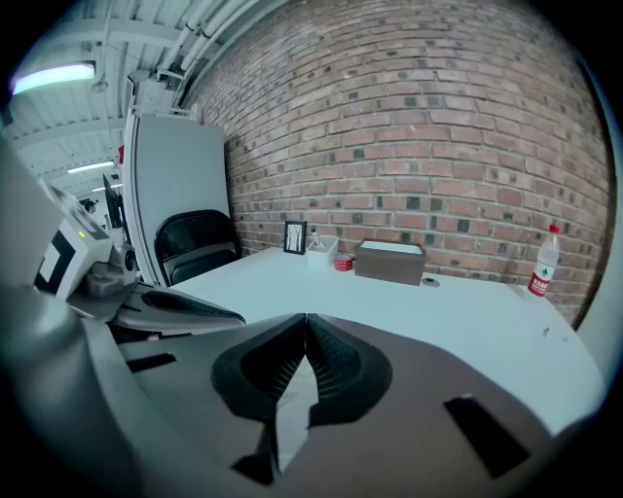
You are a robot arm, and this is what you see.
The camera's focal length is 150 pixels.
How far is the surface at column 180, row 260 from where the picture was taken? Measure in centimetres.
about 56.2 cm
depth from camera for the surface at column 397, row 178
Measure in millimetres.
about 416 mm
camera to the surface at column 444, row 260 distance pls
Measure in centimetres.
about 39.6 cm
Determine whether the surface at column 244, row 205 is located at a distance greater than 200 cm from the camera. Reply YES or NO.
NO
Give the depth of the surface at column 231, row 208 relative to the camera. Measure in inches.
about 36.4 in
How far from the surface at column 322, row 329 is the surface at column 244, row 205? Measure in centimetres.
about 90.6 cm
